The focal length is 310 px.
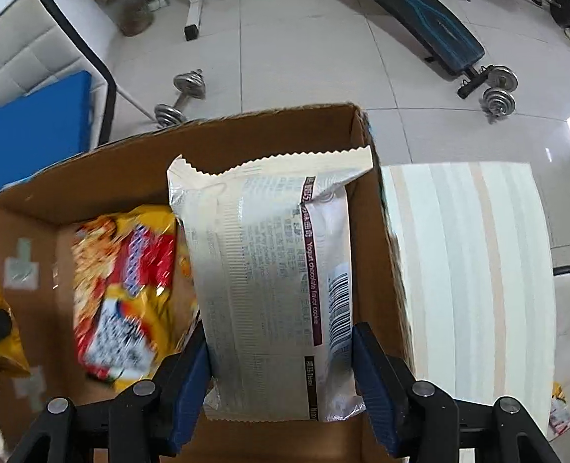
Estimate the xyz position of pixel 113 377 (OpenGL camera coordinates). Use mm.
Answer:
(-153, -128, -221)

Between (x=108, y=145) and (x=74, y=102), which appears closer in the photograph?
(x=108, y=145)

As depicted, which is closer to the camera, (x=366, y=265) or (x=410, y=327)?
(x=366, y=265)

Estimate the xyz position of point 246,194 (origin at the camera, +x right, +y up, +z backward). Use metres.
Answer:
(-0.012, 0.011, -0.092)

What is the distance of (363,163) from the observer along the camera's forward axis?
0.330ft

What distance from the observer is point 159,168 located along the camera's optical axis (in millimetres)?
201

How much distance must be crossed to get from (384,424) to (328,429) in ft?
0.618

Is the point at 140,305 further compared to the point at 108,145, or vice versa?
the point at 140,305

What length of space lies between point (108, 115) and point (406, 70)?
109.9 centimetres

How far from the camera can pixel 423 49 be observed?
3.546 ft

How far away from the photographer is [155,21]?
1.320 meters

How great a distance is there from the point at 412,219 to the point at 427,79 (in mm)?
1113

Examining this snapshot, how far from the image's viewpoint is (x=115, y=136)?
3.721ft

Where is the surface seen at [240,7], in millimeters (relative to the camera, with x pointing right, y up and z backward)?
(-220, 1145, -1249)

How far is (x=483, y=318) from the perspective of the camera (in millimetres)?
226

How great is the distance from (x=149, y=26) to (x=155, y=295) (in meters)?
1.753

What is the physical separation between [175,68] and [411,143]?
3.488 feet

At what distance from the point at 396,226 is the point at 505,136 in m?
1.139

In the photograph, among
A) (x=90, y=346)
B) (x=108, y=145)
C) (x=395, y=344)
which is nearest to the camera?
(x=395, y=344)

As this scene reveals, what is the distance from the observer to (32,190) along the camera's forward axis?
0.192m

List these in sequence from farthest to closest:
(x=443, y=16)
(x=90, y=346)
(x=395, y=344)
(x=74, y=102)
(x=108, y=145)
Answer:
(x=443, y=16), (x=74, y=102), (x=90, y=346), (x=108, y=145), (x=395, y=344)

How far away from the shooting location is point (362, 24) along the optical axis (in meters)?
1.141

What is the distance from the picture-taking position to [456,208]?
0.811 ft
